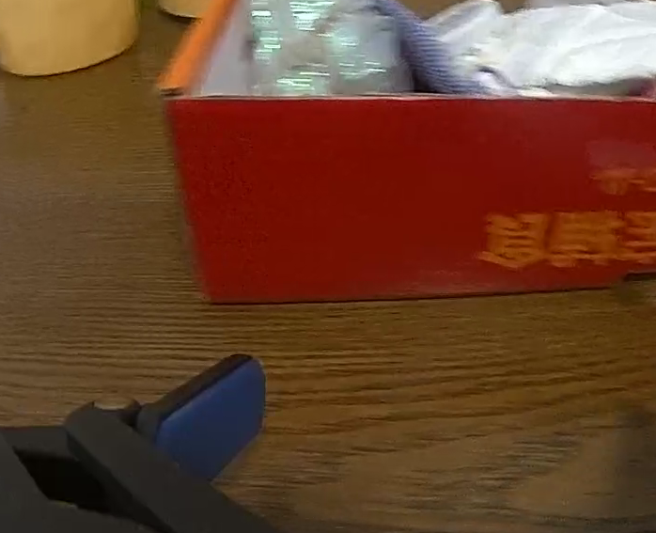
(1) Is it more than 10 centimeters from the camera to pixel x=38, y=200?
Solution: yes
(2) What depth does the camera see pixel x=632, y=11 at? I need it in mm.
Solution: 240 millimeters
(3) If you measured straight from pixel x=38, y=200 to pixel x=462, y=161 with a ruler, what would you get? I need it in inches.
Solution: 7.2 inches
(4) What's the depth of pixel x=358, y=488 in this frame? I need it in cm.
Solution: 16.6 centimeters
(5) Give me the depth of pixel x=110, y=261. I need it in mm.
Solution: 242 millimeters
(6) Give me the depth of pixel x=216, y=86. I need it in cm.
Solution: 20.9 centimeters
